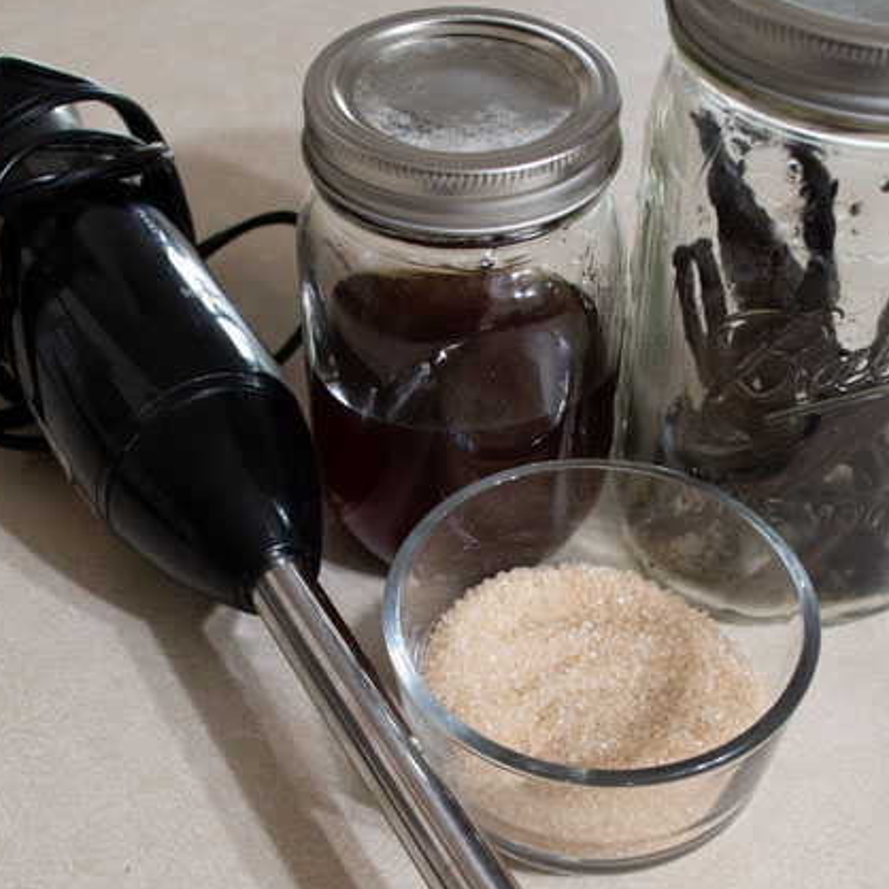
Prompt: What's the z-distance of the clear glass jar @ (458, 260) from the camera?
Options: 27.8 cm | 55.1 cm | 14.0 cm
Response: 55.1 cm

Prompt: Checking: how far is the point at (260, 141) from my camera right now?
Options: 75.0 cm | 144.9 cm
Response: 75.0 cm

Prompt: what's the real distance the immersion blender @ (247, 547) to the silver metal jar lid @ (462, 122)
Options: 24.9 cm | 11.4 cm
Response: 11.4 cm

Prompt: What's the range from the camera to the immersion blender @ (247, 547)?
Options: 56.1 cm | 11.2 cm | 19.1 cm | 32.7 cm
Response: 56.1 cm

